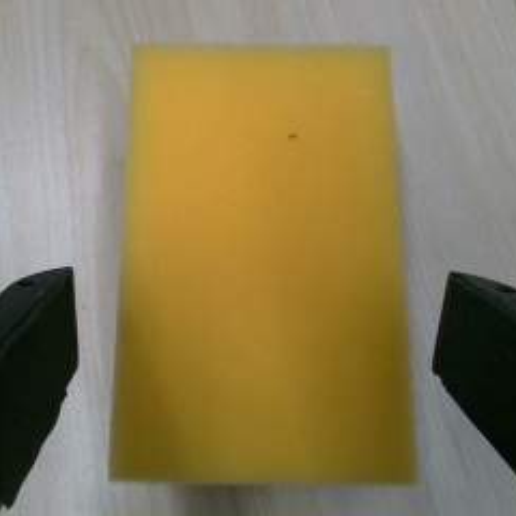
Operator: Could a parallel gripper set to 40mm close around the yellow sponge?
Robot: Nope.
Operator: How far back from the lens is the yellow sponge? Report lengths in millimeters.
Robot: Roughly 106mm.
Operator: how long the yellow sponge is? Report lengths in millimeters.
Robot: Roughly 106mm.
